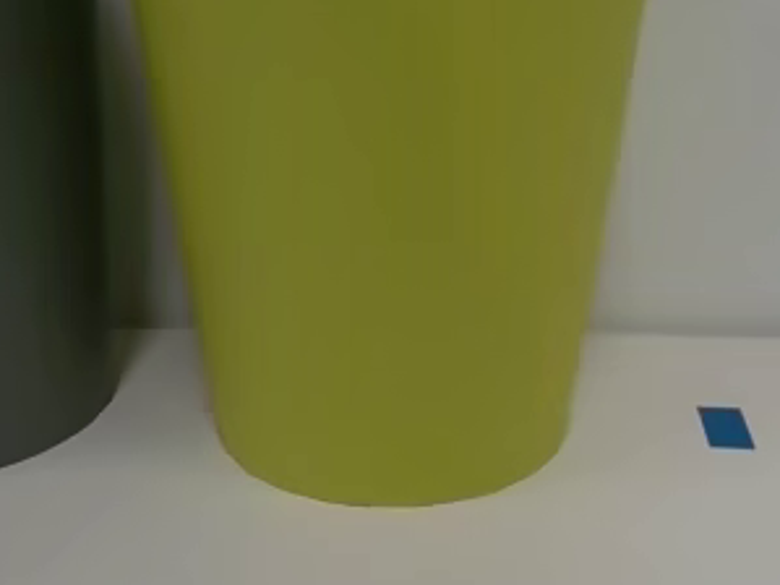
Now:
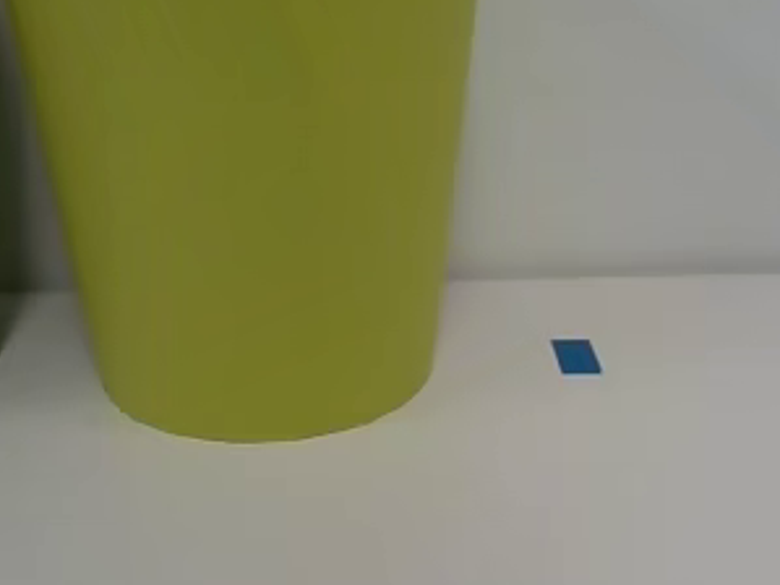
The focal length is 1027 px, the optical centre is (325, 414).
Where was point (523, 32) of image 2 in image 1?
[680, 75]
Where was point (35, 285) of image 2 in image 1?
[156, 322]
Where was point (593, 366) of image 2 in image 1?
[744, 439]
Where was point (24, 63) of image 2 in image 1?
[153, 101]
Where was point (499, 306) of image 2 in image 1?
[639, 366]
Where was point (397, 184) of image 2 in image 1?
[539, 238]
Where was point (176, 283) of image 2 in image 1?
[296, 334]
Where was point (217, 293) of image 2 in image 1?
[339, 347]
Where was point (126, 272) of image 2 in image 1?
[245, 320]
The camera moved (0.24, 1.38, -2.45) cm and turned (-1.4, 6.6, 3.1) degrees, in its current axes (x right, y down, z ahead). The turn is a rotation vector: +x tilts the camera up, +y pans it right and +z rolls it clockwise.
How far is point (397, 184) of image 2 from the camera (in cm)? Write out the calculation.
Match in image 1: (539, 238)
Lens distortion: small
With the camera's turn undone = (539, 238) rotated by (1.4, -6.6, -3.1) degrees = (408, 207)
Shift in y = 207 - 184 = 23 px
Pixels from centre = 207 - 414 = -207 px
Depth = (focal length × move down - pixels from centre × move ahead) / shift = (1027 × 1.38 - (-207) × (-2.45)) / 23 = (1417.26 - 507.15) / 23 = 910.11 / 23 = 39.6 cm
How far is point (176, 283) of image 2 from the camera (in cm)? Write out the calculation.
Match in image 1: (296, 334)
Lens distortion: small
With the camera's turn undone = (296, 334) rotated by (1.4, -6.6, -3.1) degrees = (171, 313)
Shift in y = 313 - 283 = 30 px
Pixels from centre = 313 - 414 = -101 px
Depth = (focal length × move down - pixels from centre × move ahead) / shift = (1027 × 1.38 - (-101) × (-2.45)) / 30 = (1417.26 - 247.45) / 30 = 1169.81 / 30 = 39.0 cm
